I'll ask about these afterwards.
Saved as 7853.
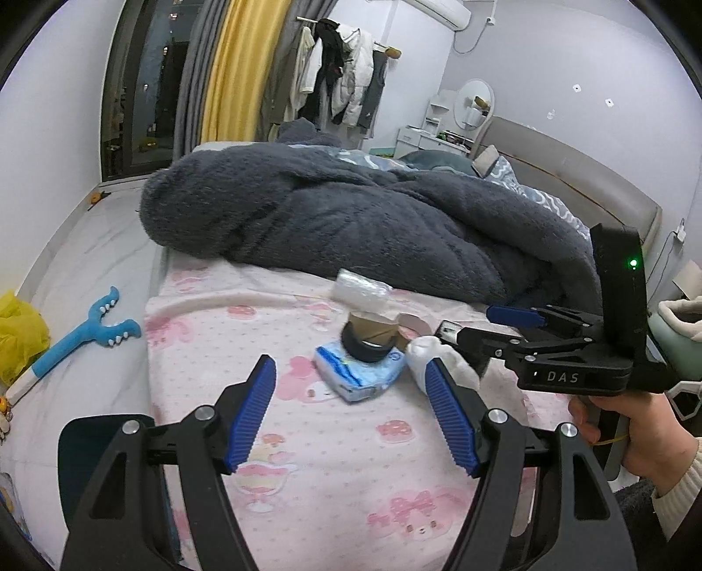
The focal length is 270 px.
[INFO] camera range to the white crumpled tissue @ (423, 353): 21.0 cm
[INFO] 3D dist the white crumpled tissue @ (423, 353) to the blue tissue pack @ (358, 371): 5.5 cm
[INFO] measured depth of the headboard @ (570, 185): 121.4 cm
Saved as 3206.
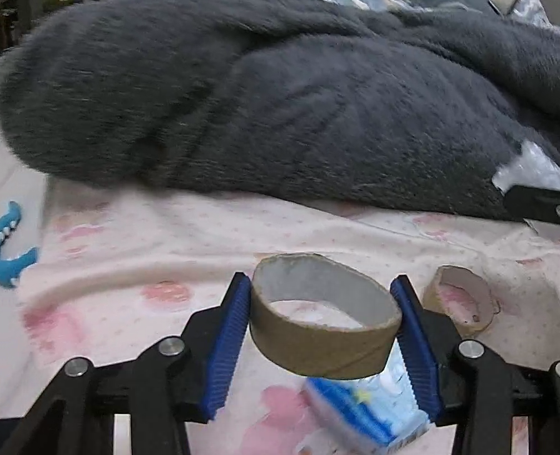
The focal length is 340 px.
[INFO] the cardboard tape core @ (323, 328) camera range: 9.4 cm
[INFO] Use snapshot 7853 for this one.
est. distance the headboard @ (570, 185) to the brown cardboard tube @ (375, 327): 187.0 cm
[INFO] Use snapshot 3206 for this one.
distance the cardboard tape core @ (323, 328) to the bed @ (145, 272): 13.2 cm
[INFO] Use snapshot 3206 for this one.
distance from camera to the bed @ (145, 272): 18.9 cm
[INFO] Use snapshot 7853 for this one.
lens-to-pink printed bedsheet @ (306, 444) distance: 16.8 cm
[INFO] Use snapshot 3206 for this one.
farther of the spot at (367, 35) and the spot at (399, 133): The spot at (367, 35)
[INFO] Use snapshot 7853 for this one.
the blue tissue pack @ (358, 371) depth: 21.7 cm
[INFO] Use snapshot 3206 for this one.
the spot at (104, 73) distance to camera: 17.1 cm
